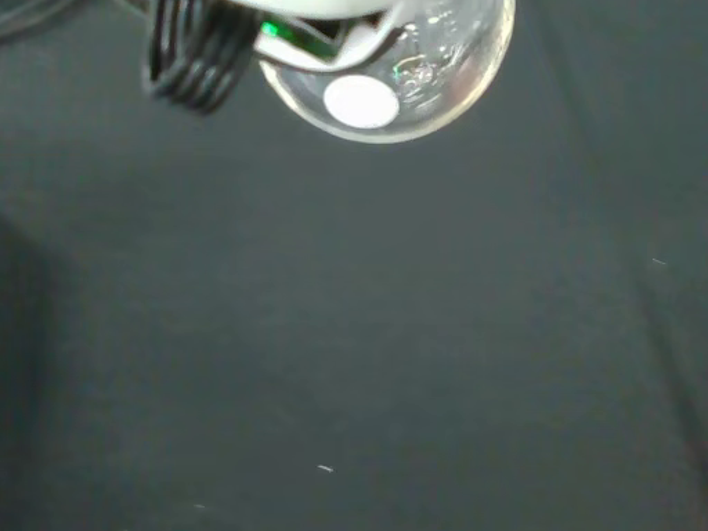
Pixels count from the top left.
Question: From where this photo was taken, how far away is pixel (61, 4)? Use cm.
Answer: 46.8

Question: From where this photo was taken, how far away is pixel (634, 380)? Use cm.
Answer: 32.7

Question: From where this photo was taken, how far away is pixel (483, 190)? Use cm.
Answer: 38.4

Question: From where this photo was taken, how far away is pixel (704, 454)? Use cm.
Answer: 31.0

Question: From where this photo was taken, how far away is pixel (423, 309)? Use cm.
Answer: 34.9

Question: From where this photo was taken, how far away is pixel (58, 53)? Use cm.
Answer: 44.5

